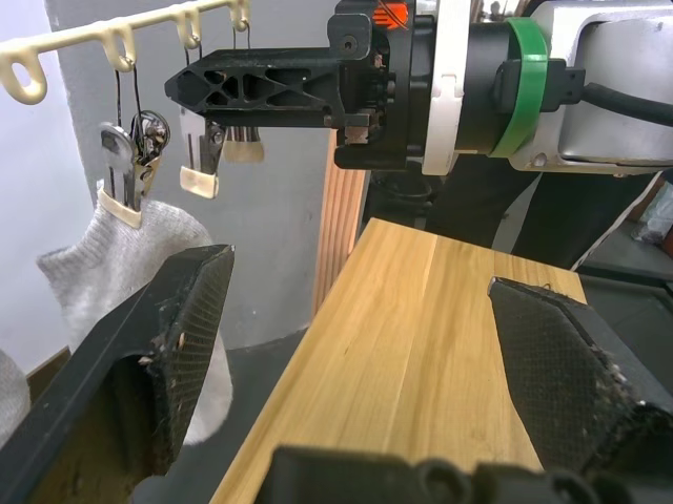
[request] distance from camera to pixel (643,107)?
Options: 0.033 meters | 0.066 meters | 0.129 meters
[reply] 0.129 meters
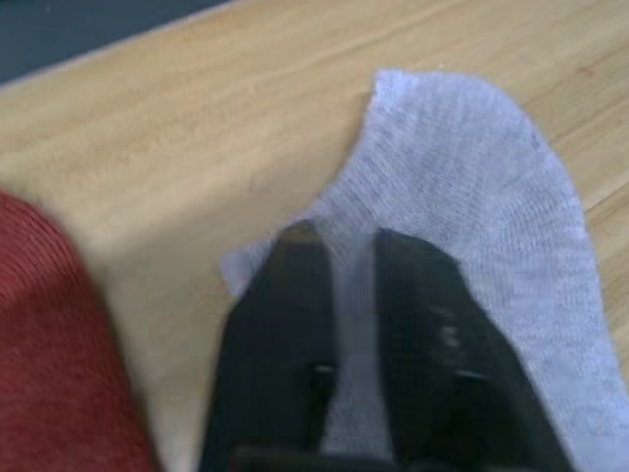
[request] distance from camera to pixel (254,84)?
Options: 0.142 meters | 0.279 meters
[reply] 0.142 meters
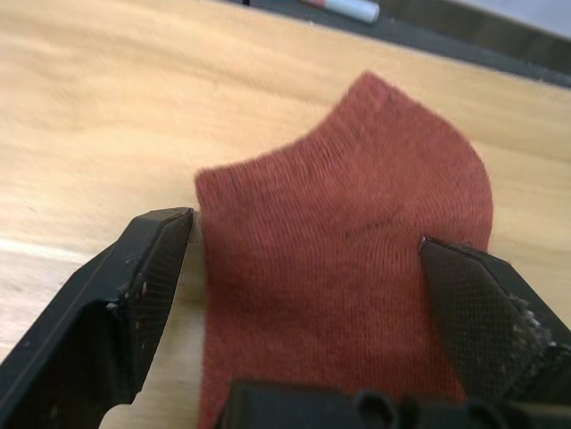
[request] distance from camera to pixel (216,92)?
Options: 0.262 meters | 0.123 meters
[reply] 0.123 meters
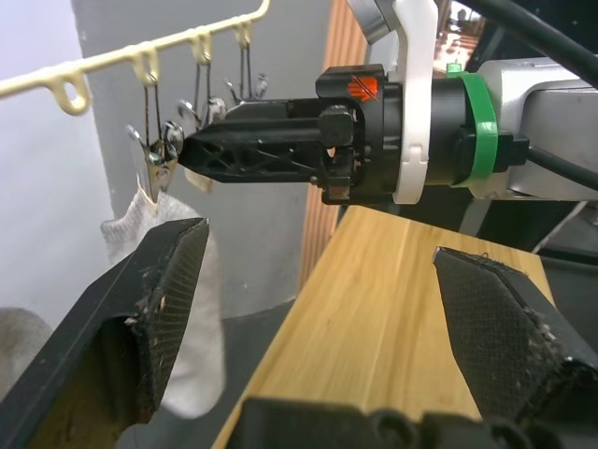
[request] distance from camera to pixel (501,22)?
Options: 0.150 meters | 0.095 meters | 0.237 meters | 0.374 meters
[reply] 0.095 meters
